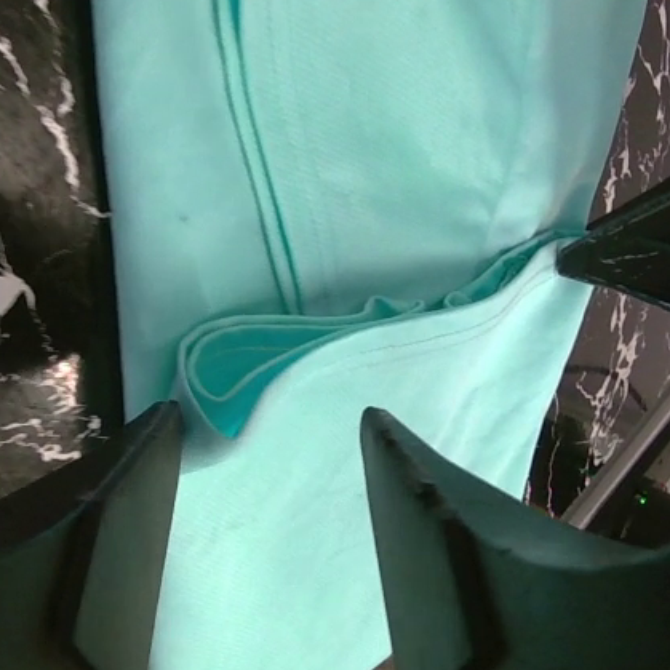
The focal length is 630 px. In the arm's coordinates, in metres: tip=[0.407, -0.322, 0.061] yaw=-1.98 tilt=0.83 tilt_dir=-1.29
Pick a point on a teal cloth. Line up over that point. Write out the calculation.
Teal cloth: at (360, 138)
Spot straight below the gripper: (235, 399)
Offset right in the image: about 0.054 m
Offset up in the image: about 0.062 m
Image right, in the arm's axes = (cos(yaw), sin(yaw)) = (cos(-1.98), sin(-1.98)) = (-0.398, -0.917)
Image up, in the arm's axes = (-sin(yaw), cos(yaw)) = (0.917, -0.398)
Move = offset right * image right + offset up * image up = 0.054 * (-0.398, -0.917) + 0.062 * (0.917, -0.398) = (0.035, -0.074) m
New position = tip + move = (0.407, -0.322) + (0.035, -0.074) = (0.442, -0.396) m
Distance to move = sqrt(0.035^2 + (-0.074)^2) = 0.082 m
Lined up already (within 0.02 m)? 0.082 >= 0.02, so no
